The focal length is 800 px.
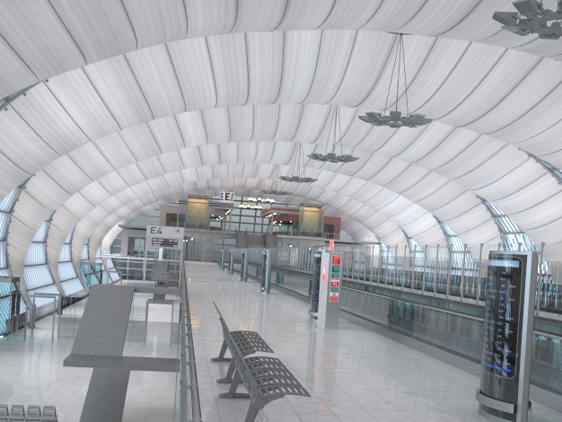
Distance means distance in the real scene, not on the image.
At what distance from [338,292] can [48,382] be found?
22776mm

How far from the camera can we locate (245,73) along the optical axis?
46.8 metres

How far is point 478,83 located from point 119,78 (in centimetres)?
2084

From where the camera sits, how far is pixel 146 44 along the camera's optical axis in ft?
110

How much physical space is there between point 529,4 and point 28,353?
35.1 metres

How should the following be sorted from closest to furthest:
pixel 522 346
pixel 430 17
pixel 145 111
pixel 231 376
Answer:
1. pixel 522 346
2. pixel 231 376
3. pixel 430 17
4. pixel 145 111

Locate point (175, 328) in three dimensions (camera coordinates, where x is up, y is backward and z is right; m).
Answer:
(-7.85, -53.12, -7.05)

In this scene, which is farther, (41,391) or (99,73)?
(99,73)

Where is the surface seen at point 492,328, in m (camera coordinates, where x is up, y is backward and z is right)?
(-1.30, -8.73, 2.35)

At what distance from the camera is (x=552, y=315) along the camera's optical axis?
43.6 ft

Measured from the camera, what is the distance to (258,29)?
34.8 meters

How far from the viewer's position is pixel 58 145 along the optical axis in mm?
48229

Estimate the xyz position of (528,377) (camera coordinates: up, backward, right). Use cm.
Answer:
(-175, -823, 261)

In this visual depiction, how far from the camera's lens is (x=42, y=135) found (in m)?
46.4

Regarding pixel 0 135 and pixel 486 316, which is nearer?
pixel 486 316

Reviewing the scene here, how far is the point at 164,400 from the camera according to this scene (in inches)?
1356

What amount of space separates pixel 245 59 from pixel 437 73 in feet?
37.2

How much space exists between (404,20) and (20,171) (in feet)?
84.0

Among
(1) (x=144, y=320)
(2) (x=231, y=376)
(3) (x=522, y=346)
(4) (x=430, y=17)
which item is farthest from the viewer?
(1) (x=144, y=320)

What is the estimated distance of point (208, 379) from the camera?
10.3 m

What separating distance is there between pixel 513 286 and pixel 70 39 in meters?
24.8

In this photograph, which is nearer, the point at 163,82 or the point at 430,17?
the point at 430,17

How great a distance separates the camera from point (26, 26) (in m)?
28.3
